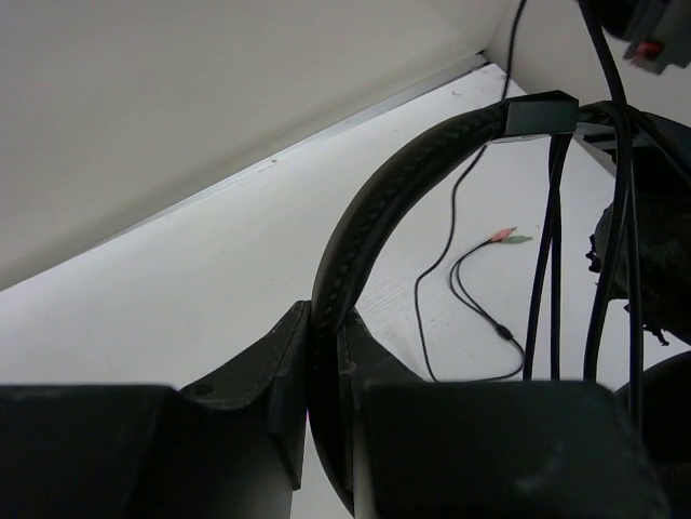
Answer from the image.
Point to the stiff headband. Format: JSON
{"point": [373, 205]}

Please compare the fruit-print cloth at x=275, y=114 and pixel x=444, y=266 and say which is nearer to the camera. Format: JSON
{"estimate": null}

